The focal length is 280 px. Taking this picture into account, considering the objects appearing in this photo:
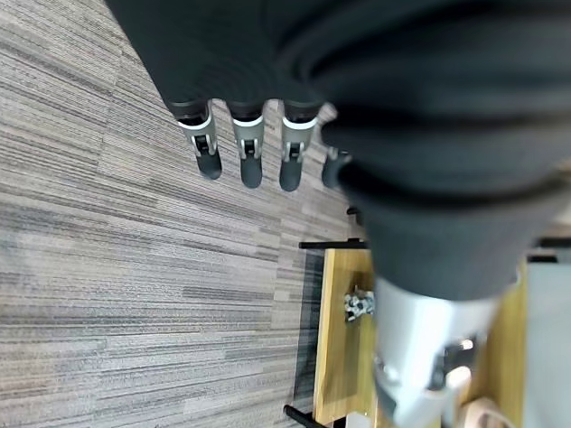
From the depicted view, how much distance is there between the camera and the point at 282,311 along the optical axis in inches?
32.59

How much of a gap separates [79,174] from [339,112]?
600 mm

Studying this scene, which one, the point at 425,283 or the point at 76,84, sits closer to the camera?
the point at 425,283

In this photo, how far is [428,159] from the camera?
5.1cm

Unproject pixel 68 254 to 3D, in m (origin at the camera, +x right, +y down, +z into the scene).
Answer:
(-0.383, 0.072, 0.497)

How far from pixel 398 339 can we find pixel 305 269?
84.2 cm

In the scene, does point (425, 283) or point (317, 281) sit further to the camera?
point (317, 281)

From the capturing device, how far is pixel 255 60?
67 millimetres

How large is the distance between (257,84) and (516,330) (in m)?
0.861

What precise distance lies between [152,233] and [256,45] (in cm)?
60.9

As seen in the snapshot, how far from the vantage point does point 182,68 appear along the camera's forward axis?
0.072 m

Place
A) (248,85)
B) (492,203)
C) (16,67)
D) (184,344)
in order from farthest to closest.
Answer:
1. (184,344)
2. (16,67)
3. (248,85)
4. (492,203)

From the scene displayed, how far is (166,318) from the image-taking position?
600 millimetres

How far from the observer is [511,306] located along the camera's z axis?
0.667 meters

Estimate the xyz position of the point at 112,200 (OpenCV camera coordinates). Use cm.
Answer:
(-33.6, -2.6, 55.4)

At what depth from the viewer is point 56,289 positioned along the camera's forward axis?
0.480 metres

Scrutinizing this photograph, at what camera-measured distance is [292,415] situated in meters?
0.776

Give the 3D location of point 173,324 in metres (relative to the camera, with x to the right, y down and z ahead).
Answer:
(-0.246, 0.245, 0.610)

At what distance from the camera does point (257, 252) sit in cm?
78.5

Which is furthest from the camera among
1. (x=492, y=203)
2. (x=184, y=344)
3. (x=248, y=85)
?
(x=184, y=344)

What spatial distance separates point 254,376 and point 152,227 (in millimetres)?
480

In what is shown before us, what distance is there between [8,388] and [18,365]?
3.6 centimetres

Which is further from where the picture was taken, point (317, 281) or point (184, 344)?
point (317, 281)
